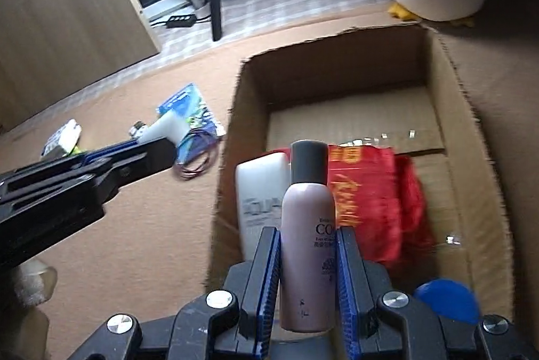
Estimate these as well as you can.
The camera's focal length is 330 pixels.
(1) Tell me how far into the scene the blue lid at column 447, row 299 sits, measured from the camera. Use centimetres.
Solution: The camera is 17.6 centimetres from the blue lid at column 447, row 299.
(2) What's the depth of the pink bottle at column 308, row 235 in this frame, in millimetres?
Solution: 111 millimetres or so.
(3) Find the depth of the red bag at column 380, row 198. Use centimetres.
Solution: Somewhere near 20.2 centimetres.
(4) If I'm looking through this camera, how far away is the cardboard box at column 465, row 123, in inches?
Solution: Around 8.1 inches.
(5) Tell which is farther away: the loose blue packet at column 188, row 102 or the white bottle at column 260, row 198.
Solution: My answer is the loose blue packet.
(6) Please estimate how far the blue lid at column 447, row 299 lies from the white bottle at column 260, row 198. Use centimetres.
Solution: It comes to 13.4 centimetres.
